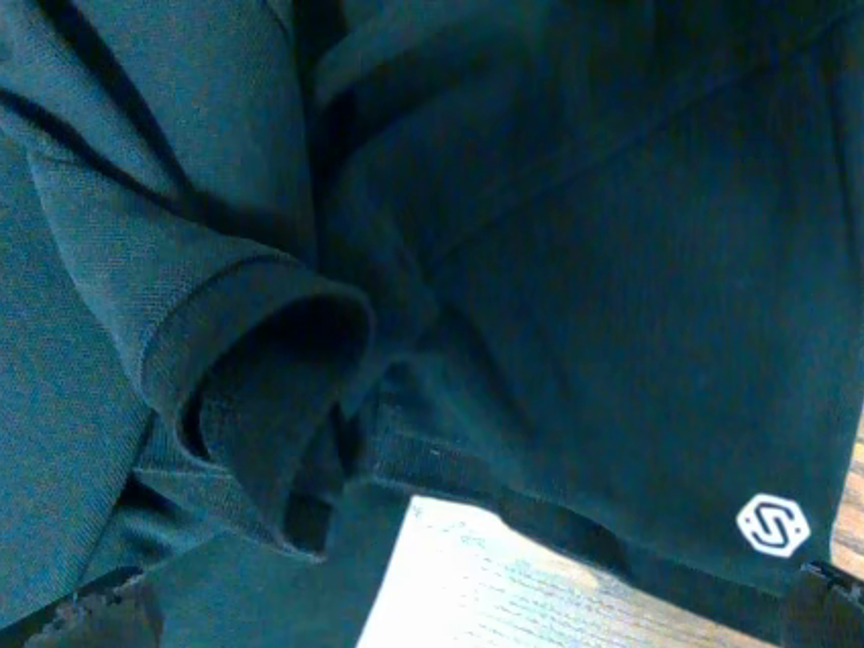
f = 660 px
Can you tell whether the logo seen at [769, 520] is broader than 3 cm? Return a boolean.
false
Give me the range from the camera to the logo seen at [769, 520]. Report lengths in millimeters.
189 mm
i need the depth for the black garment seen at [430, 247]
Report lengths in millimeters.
176 mm
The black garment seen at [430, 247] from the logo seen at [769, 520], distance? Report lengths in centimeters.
12.3 cm
